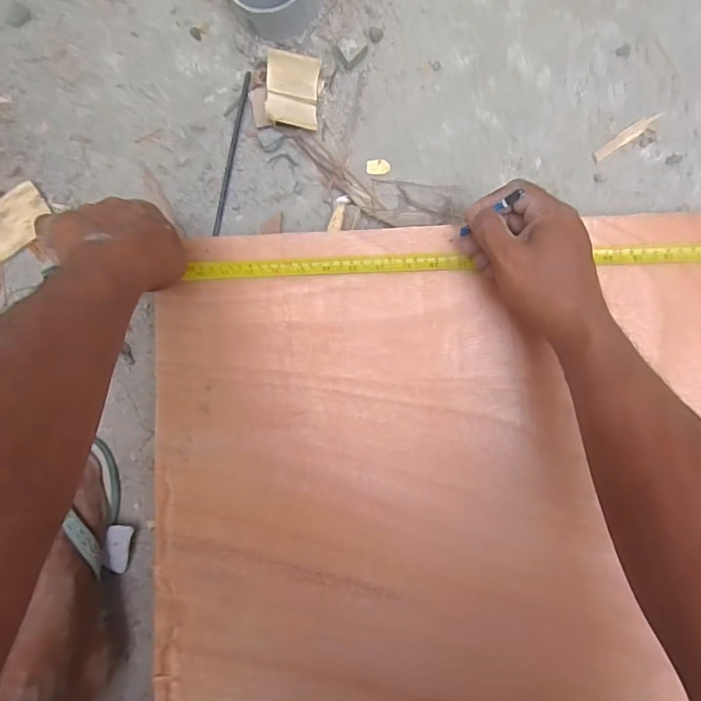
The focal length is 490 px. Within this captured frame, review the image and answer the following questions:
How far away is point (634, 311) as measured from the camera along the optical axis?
43.5 centimetres

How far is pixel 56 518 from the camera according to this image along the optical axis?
235 millimetres

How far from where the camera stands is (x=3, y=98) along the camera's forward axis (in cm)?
55.2

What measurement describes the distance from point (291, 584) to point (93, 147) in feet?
1.662

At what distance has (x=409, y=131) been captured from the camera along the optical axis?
0.507 metres

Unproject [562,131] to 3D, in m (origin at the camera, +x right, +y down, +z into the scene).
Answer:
(0.213, -0.220, 0.492)

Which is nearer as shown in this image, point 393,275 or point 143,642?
point 393,275

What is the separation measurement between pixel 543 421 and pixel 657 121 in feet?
1.045

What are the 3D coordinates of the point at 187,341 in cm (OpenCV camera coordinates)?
(-16.1, -0.9, 48.2)

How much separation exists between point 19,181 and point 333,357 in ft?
1.338

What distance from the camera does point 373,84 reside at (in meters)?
0.511

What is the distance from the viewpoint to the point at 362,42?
499 mm

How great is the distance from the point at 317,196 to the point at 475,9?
24.9 cm

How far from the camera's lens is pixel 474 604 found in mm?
444

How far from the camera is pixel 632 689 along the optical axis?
40.5cm

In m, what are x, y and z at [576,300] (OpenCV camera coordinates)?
(0.162, -0.036, 0.351)

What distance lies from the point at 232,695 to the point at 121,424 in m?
0.290

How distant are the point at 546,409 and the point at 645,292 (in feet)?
0.443

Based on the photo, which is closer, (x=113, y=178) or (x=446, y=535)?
(x=446, y=535)

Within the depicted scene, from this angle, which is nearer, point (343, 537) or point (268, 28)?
point (343, 537)

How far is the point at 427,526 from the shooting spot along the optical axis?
17.68 inches
